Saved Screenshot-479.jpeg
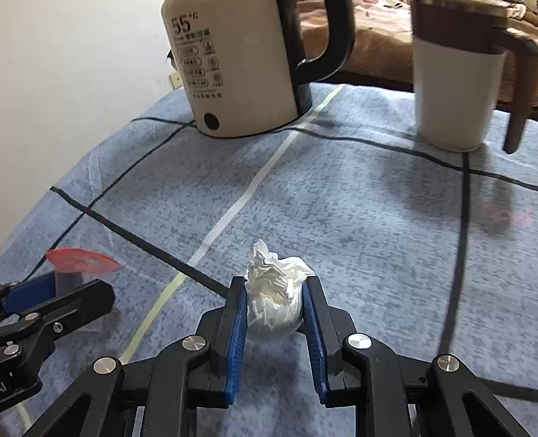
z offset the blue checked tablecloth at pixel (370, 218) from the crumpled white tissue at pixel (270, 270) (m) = 0.065
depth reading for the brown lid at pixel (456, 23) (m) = 0.141
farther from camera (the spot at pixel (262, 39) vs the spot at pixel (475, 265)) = spot at pixel (262, 39)
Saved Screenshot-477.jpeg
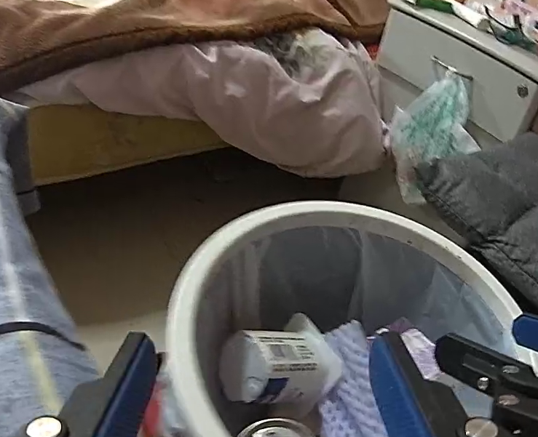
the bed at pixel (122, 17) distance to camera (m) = 0.670
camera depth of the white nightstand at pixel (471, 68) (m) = 0.760
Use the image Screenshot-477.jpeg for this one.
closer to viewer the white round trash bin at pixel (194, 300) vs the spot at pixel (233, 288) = white round trash bin at pixel (194, 300)
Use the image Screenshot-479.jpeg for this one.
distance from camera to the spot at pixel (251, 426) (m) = 0.111
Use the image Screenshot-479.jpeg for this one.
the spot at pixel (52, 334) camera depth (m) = 0.096
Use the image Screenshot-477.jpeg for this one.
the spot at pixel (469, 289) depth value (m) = 0.310
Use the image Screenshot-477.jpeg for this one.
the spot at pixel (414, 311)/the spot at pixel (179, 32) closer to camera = spot at pixel (414, 311)
